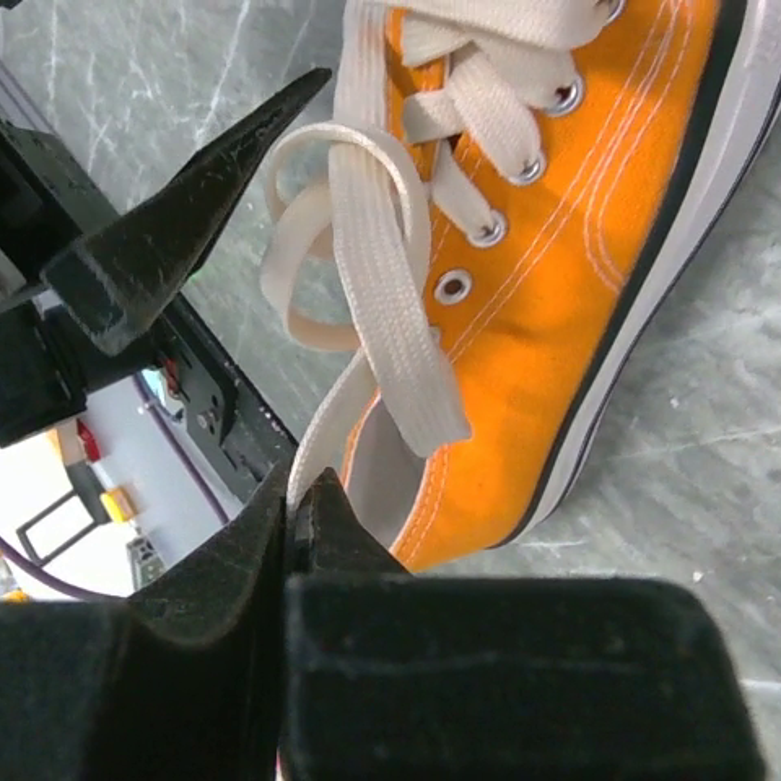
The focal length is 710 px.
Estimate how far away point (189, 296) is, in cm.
43.9
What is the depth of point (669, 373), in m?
0.190
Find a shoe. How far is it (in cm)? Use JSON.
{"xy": [549, 126], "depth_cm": 14.2}
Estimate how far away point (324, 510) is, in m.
0.113
